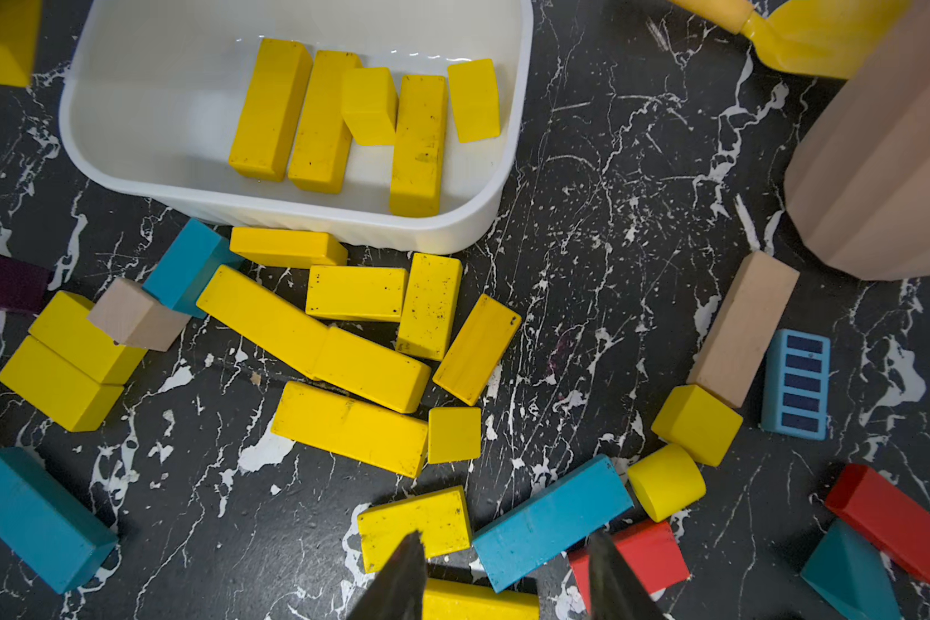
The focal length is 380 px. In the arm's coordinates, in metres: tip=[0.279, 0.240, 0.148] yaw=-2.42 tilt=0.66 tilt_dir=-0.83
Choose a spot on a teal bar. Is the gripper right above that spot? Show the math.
Teal bar: pixel (550, 520)
Where the gripper would land: (515, 475)
Error right in the picture: about 0.020 m
Error up in the picture: about -0.020 m
Picture right, in the arm's axes = (cos(yaw), sin(yaw)) = (cos(-2.42), sin(-2.42)) = (-0.751, -0.661)
Picture up, in the arm's axes = (-sin(yaw), cos(yaw)) = (0.661, -0.751)
Move = error right * picture right + error up * picture up = 0.020 * (-0.751, -0.661) + (-0.020) * (0.661, -0.751) = (-0.028, 0.002) m
Goal = tip + move = (0.279, 0.240) + (-0.028, 0.002) = (0.251, 0.242) m
Length of the move = sqrt((-0.028)^2 + 0.002^2) = 0.028 m
Lined up (within 0.02 m)? 0.028 >= 0.02, so no
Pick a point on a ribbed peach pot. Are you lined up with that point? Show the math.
Ribbed peach pot: pixel (915, 173)
Where the gripper would land: (515, 475)
Error right in the picture: about 0.177 m
Error up in the picture: about 0.131 m
Picture right, in the arm's axes = (cos(yaw), sin(yaw)) = (cos(-2.42), sin(-2.42)) = (-0.751, -0.661)
Picture up, in the arm's axes = (-sin(yaw), cos(yaw)) = (0.661, -0.751)
Move = error right * picture right + error up * picture up = 0.177 * (-0.751, -0.661) + 0.131 * (0.661, -0.751) = (-0.046, -0.215) m
Goal = tip + move = (0.279, 0.240) + (-0.046, -0.215) = (0.233, 0.025) m
Length of the move = sqrt((-0.046)^2 + (-0.215)^2) = 0.220 m
Lined up (within 0.02 m)? 0.220 >= 0.02, so no
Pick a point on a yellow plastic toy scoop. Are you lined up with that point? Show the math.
Yellow plastic toy scoop: pixel (800, 35)
Where the gripper would land: (515, 475)
Error right in the picture: about 0.199 m
Error up in the picture: about 0.278 m
Picture right, in the arm's axes = (cos(yaw), sin(yaw)) = (cos(-2.42), sin(-2.42)) = (-0.751, -0.661)
Picture up, in the arm's axes = (-sin(yaw), cos(yaw)) = (0.661, -0.751)
Move = error right * picture right + error up * picture up = 0.199 * (-0.751, -0.661) + 0.278 * (0.661, -0.751) = (0.034, -0.340) m
Goal = tip + move = (0.279, 0.240) + (0.034, -0.340) = (0.313, -0.100) m
Length of the move = sqrt(0.034^2 + (-0.340)^2) = 0.342 m
Lined up (within 0.02 m)? 0.342 >= 0.02, so no
